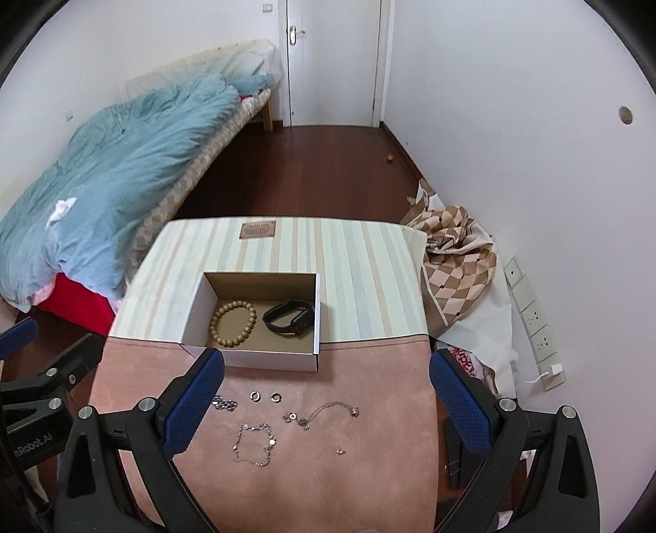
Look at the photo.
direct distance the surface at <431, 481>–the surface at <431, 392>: 5.3in
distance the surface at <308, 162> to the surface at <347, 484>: 69.5in
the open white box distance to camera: 12.0in
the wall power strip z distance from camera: 22.3in
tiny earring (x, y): <339, 451>
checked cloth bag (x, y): <455, 263>
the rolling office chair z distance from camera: not in frame
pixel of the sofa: not in the image
